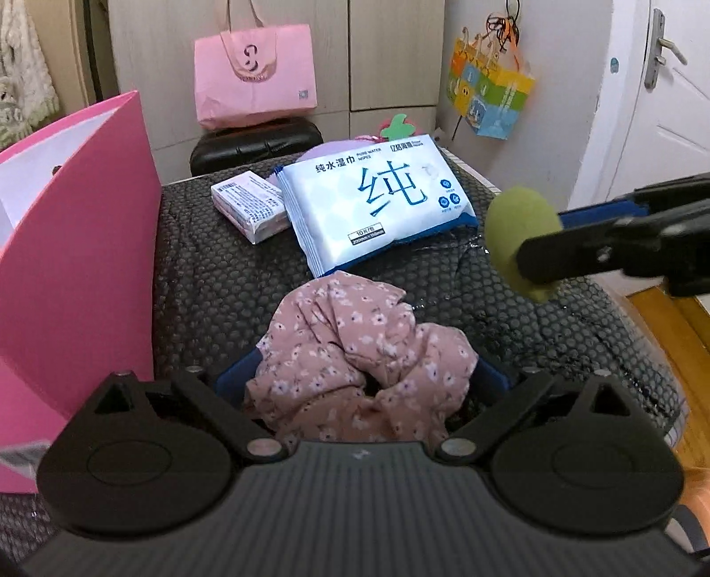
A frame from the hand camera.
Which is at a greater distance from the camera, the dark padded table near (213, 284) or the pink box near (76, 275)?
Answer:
dark padded table
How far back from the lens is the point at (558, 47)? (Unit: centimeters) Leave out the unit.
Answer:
52.3
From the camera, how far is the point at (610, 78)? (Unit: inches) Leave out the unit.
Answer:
17.6
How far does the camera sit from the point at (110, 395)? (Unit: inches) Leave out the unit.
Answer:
2.8
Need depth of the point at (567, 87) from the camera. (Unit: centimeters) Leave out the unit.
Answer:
54.7
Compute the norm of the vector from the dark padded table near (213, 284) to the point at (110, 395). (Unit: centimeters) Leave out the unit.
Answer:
13.5
